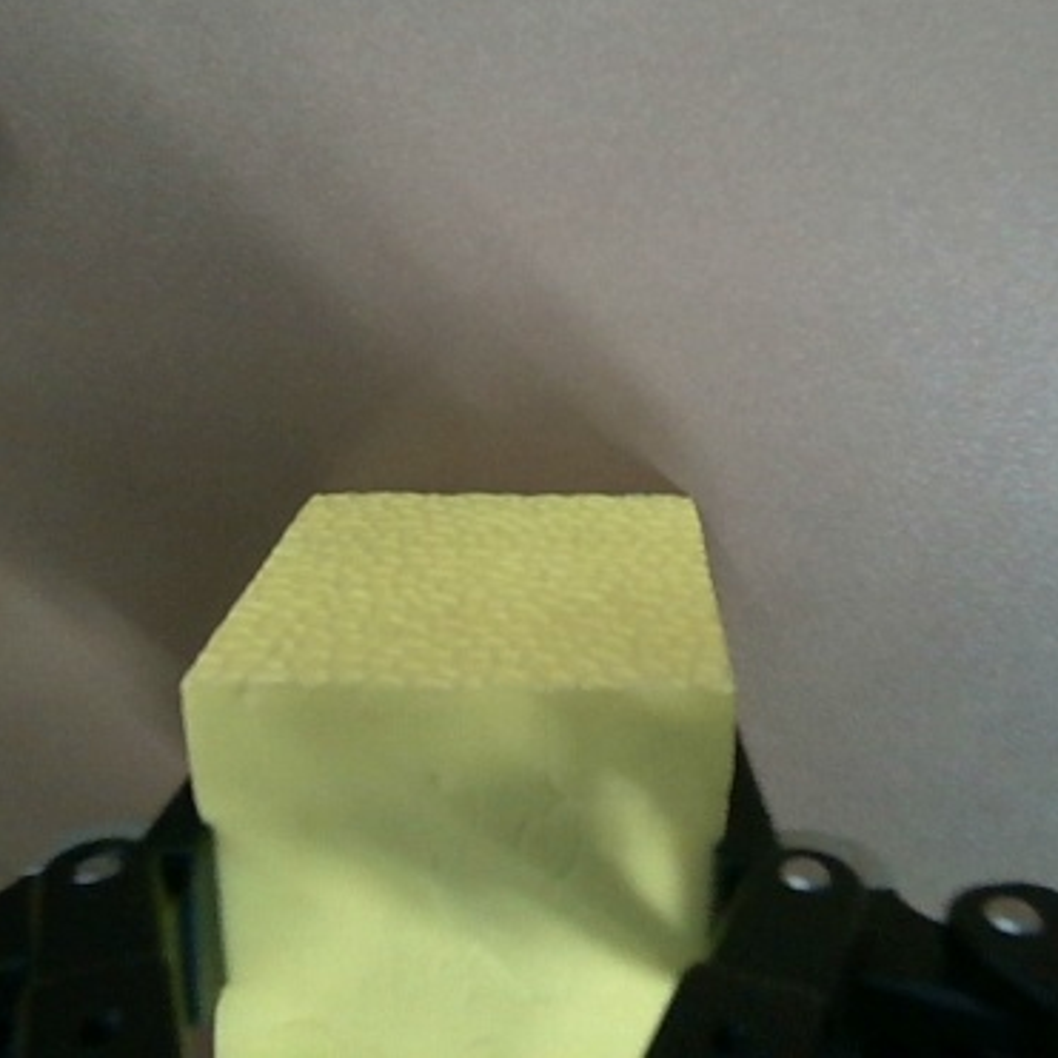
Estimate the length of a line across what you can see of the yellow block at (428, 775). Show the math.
Real size ≈ 5.9 cm
Edge pixels: (192, 775), (728, 775)
Size in the image = 728 - 192 = 536 px
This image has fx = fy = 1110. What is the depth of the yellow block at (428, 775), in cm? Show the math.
Depth = focal length * real size / size in the image = 1110 * 5.9 / 536 = 12.2 cm
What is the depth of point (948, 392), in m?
0.16
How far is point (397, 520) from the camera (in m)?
0.16
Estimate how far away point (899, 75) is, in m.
0.15
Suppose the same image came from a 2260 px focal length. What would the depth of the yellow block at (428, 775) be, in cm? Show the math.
Depth = focal length * real size / size in the image = 2260 * 5.9 / 536 = 24.9 cm
